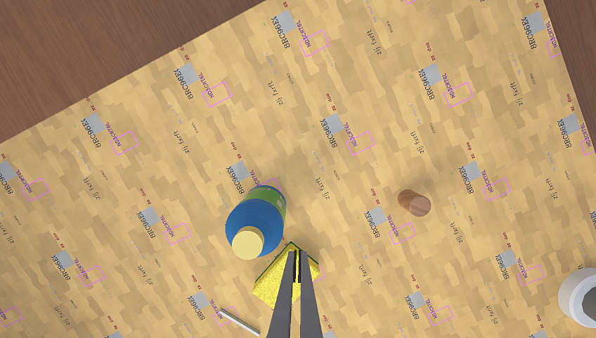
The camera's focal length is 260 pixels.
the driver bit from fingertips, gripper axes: 0.09 m to the left, 0.23 m down and 0.25 m forward.
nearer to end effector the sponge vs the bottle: The bottle.
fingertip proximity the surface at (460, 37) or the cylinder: The cylinder.
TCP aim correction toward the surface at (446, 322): 0.24 m to the right and 0.24 m down.
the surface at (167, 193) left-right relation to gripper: Left.
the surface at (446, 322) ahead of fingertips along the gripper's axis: 0.26 m.
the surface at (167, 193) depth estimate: 0.38 m.
